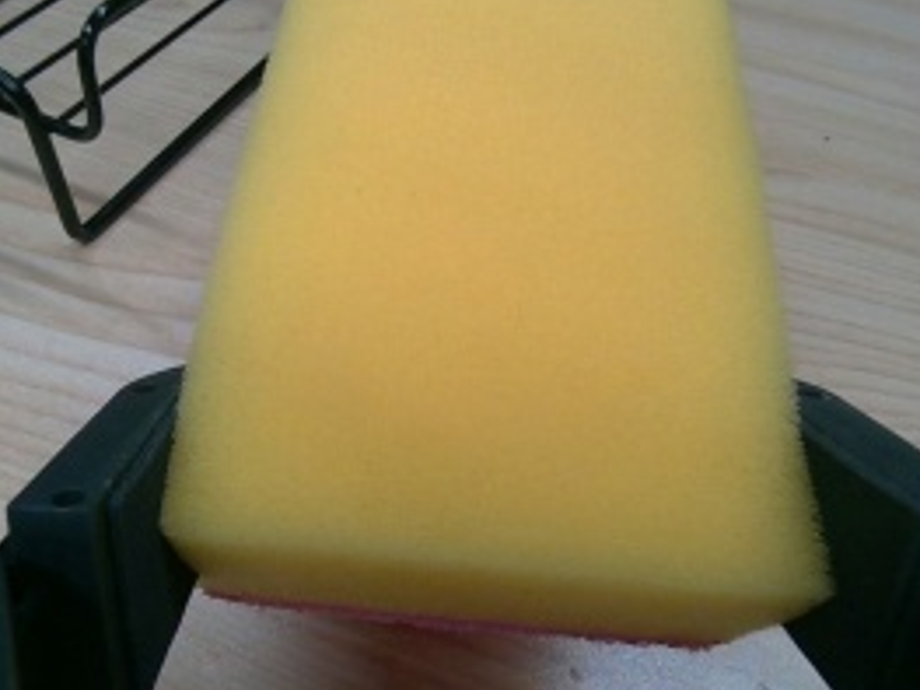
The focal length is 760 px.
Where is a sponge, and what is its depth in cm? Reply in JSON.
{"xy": [487, 432], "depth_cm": 7.7}
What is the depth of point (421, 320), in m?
0.082
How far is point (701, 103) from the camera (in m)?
0.096
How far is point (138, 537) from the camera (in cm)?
7.2
